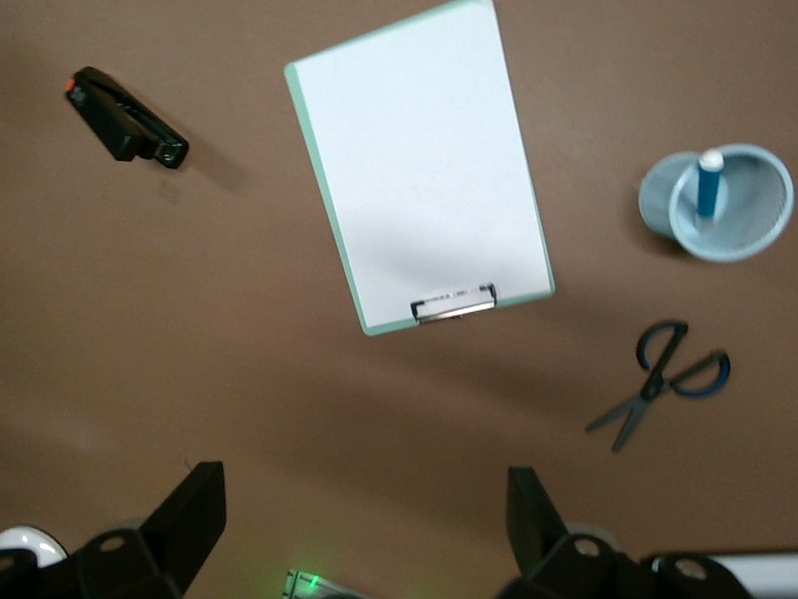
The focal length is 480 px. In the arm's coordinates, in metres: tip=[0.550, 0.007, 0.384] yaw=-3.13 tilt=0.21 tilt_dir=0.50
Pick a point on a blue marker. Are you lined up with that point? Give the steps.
Blue marker: at (711, 162)
Where the gripper would land: (454, 282)
Error right in the image ≈ 0.200 m
Error up in the image ≈ 0.116 m
Image right, in the arm's axes = (cos(yaw), sin(yaw)) = (cos(-3.13), sin(-3.13)) = (-1.000, -0.012)
Image up, in the arm's axes = (-sin(yaw), cos(yaw)) = (0.012, -1.000)
Move = error right * image right + error up * image up = 0.200 * (-1.000, -0.012) + 0.116 * (0.012, -1.000) = (-0.199, -0.118) m
Target = tip + move = (0.550, 0.007) + (-0.199, -0.118) = (0.351, -0.111) m
Length of the move = sqrt((-0.199)^2 + (-0.118)^2) = 0.231 m
Lined up (within 0.02 m)? 0.231 >= 0.02, so no
